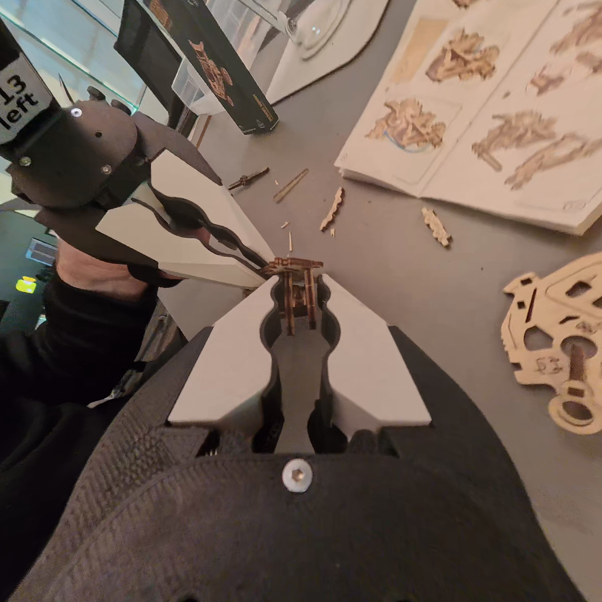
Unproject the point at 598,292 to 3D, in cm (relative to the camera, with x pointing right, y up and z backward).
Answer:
(11.7, 0.3, -9.9)

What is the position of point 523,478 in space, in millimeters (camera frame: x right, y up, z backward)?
(89, -71, -102)

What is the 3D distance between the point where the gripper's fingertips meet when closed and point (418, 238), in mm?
81

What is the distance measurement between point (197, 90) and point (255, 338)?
85.9 centimetres

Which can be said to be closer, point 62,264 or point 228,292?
point 62,264

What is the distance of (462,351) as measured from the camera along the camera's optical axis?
0.13 metres

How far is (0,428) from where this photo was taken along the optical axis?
0.702 feet

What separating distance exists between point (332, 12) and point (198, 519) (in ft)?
1.63

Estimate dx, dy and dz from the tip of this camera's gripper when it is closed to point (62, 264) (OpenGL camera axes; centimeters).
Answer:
(-18.6, 1.4, -4.4)

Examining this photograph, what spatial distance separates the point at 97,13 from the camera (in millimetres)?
3561

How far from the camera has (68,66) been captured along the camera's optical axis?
3.58m

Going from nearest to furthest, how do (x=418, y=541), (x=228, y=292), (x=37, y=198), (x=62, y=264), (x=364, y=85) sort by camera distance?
(x=418, y=541), (x=37, y=198), (x=62, y=264), (x=364, y=85), (x=228, y=292)

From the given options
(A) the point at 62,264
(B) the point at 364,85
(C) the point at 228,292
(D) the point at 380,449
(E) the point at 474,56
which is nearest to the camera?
(D) the point at 380,449

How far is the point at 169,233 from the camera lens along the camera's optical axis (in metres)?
0.14

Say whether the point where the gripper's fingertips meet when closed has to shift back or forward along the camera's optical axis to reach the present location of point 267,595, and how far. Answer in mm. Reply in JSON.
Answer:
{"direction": "back", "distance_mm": 116}

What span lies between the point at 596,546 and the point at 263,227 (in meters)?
0.32

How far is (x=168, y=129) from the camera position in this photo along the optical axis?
0.16 m

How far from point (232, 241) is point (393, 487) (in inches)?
5.58

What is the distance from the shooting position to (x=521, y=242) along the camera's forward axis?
0.408 feet

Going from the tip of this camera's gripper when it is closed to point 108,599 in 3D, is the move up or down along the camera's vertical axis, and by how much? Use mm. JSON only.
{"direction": "down", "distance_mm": 57}

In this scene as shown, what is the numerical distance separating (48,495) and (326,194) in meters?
0.34

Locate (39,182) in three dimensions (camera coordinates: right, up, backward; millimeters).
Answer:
(-144, 65, -139)

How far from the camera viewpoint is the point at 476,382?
0.398 ft

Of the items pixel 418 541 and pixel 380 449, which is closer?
pixel 418 541

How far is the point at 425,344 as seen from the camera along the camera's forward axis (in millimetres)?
142

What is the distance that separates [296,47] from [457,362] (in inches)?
19.86
